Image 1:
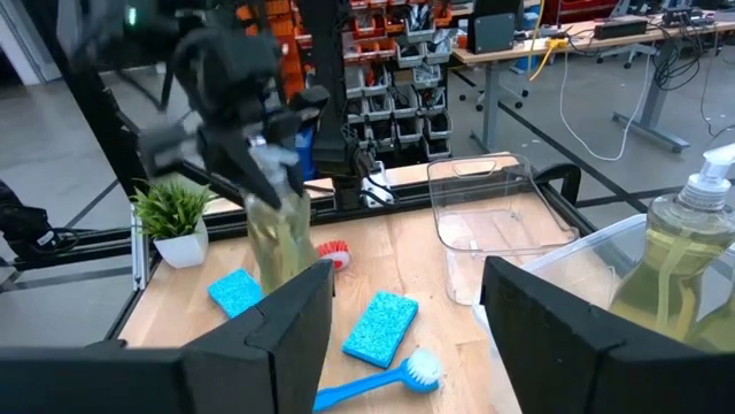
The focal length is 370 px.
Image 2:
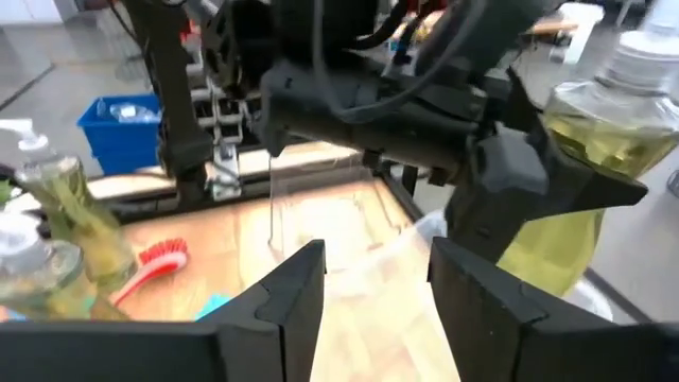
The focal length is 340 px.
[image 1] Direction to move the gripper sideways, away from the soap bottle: left.
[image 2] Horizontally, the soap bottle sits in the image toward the left.
